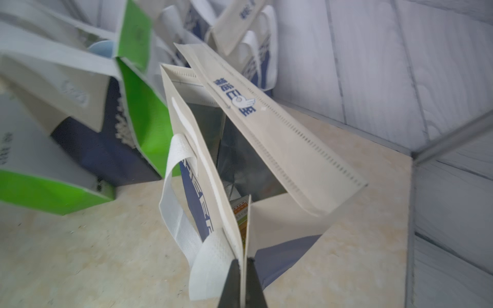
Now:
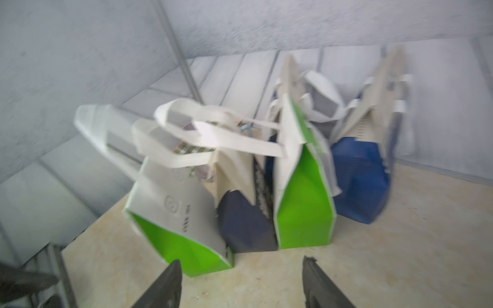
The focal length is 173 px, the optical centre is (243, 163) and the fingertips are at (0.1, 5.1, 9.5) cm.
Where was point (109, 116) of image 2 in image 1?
out of view
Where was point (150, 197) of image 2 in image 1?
out of view
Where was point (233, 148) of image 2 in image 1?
[36, 57]
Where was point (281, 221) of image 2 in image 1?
[147, 150]
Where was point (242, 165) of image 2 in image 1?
[70, 84]
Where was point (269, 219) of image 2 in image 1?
[135, 149]
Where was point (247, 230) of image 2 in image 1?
[115, 161]
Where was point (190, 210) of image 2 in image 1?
[13, 139]
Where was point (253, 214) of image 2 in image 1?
[114, 144]
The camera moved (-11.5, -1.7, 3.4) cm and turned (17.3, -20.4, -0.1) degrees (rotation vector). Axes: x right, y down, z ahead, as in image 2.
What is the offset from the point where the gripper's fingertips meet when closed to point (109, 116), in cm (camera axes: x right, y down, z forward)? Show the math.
Match in image 1: out of view, so can't triangulate
Depth ≈ 18.7 cm
Right of the camera ≈ -14.5 cm
Down from the camera ≈ -4.8 cm
From the fingertips = (right, down, depth) − fingertips = (-14.5, -4.8, 18.7) − (0.1, 5.1, 9.5) = (-14.6, -9.9, 9.2) cm
Would the fingertips close on that exact spot? no
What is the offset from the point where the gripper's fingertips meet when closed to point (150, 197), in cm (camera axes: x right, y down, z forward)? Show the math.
Match in image 1: out of view, so can't triangulate
Depth ≈ 21.8 cm
Right of the camera ≈ -11.8 cm
Down from the camera ≈ 3.9 cm
From the fingertips = (right, down, depth) − fingertips = (-11.8, 3.9, 21.8) − (0.1, 5.1, 9.5) = (-11.9, -1.2, 12.3) cm
Would the fingertips close on that exact spot? no
